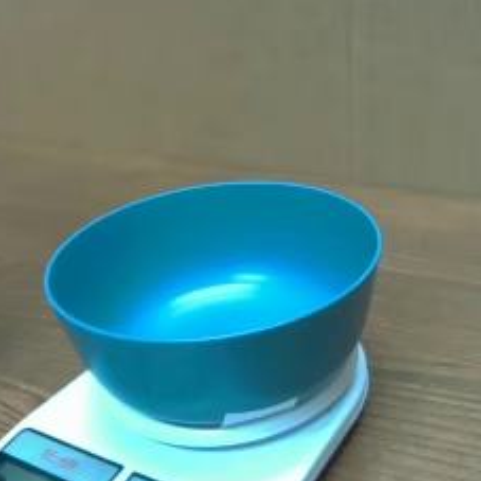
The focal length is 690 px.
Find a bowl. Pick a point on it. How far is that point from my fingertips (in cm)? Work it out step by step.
Where the fingertips would meet: pixel (321, 474), depth ≈ 9.5 cm
Bowl: pixel (208, 287), depth ≈ 42.4 cm
Ahead = object depth − fingertip depth = 42.4 − 9.5 = 32.9 cm
Right of the fingertips ≈ -7.0 cm
Down from the fingertips ≈ 0.5 cm
Distance = √(ahead² + right² + down²) = √(32.9² + (-7.0)² + 0.5²) = 33.6 cm
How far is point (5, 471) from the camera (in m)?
0.330
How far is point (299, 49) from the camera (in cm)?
67.0
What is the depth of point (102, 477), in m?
0.319
